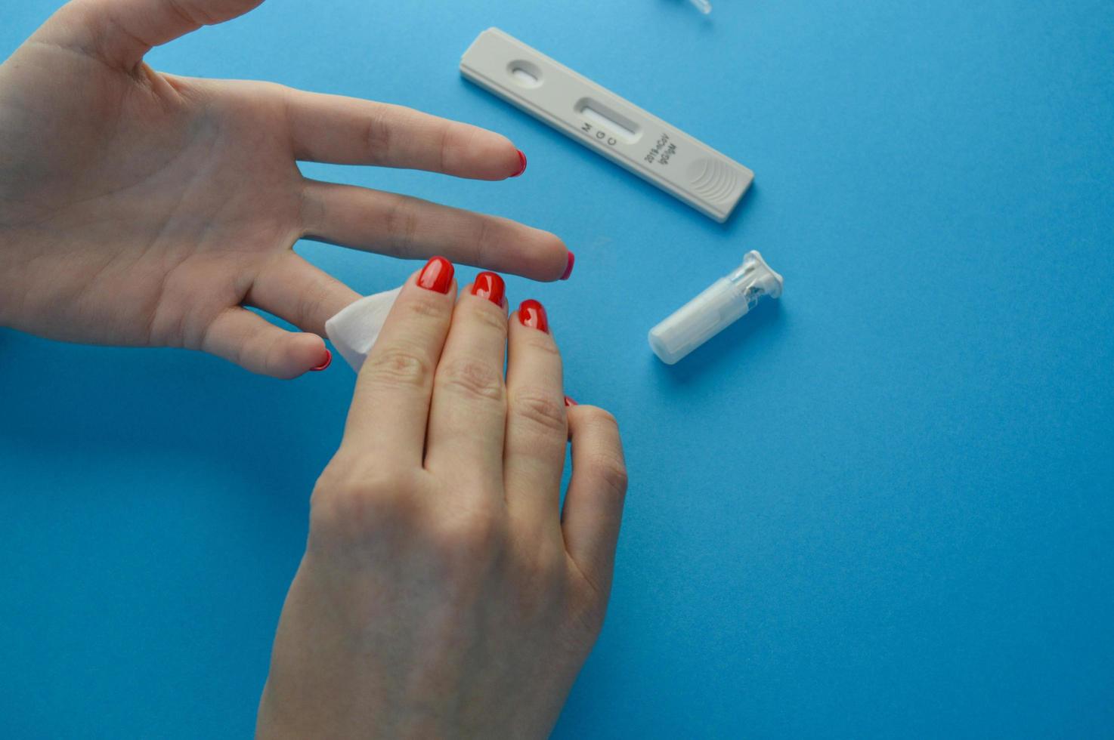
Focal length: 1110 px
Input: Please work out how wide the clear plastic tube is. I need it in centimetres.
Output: 0.9 centimeters
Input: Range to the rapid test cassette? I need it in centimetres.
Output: 25.1 centimeters
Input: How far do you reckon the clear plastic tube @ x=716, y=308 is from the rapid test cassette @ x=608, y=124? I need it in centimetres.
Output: 5.1 centimeters
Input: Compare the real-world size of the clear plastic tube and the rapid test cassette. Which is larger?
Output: the rapid test cassette
